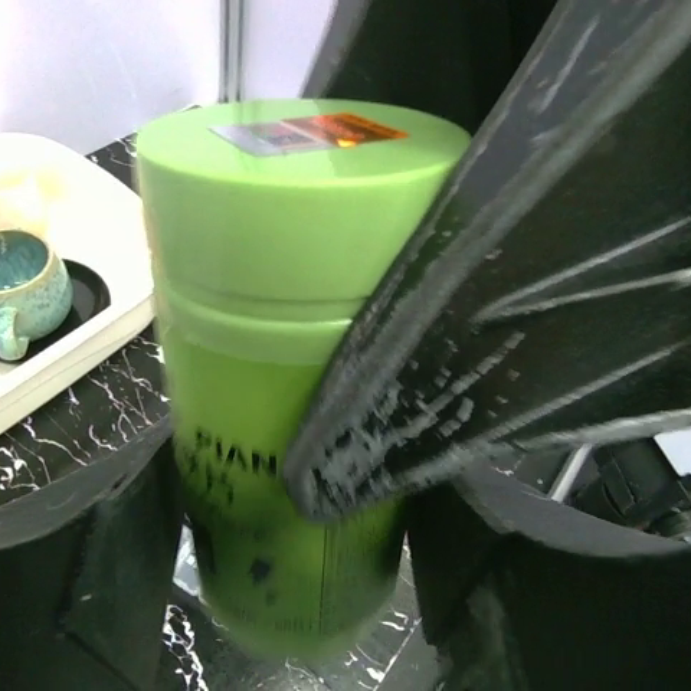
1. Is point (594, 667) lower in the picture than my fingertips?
yes
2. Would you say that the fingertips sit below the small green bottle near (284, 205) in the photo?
yes
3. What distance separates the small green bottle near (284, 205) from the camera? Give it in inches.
approx. 2.6 inches
